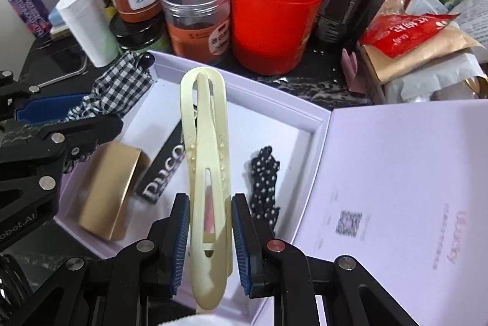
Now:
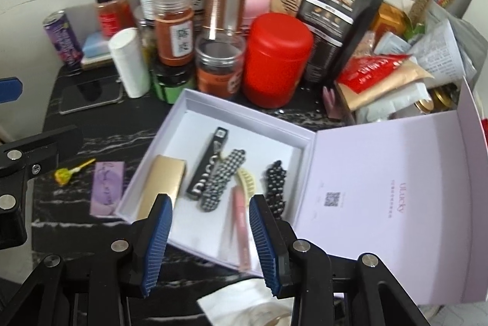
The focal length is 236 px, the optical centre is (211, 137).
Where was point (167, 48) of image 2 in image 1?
out of view
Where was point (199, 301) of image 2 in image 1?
out of view
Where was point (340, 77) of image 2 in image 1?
[366, 37]
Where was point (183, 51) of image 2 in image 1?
[142, 1]
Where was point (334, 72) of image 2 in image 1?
[356, 30]
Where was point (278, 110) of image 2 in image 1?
[281, 77]
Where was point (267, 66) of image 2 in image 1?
[258, 13]
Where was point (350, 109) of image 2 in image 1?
[380, 81]
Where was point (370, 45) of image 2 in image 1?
[401, 2]
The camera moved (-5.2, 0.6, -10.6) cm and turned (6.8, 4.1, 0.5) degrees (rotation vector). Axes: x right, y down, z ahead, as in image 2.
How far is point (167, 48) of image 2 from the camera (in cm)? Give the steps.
Same point in image 1: out of view, so can't triangulate
Estimated depth: about 33.7 cm
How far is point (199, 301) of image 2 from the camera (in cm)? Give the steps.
Same point in image 1: out of view, so can't triangulate
Estimated depth: about 27.1 cm
